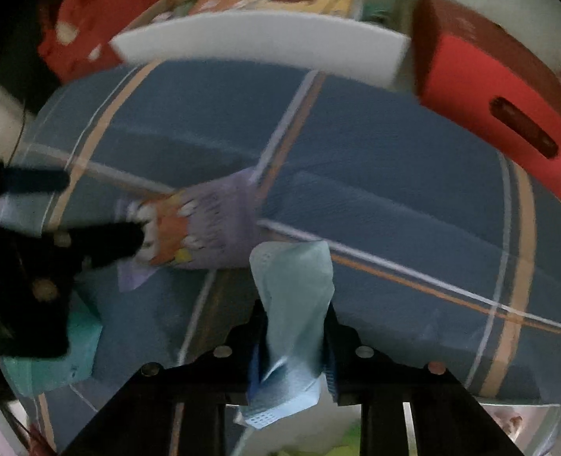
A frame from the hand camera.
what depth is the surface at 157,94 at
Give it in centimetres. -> 20.3 centimetres
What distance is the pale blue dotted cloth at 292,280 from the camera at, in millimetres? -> 110 millimetres
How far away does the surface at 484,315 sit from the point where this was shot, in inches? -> 4.8 inches
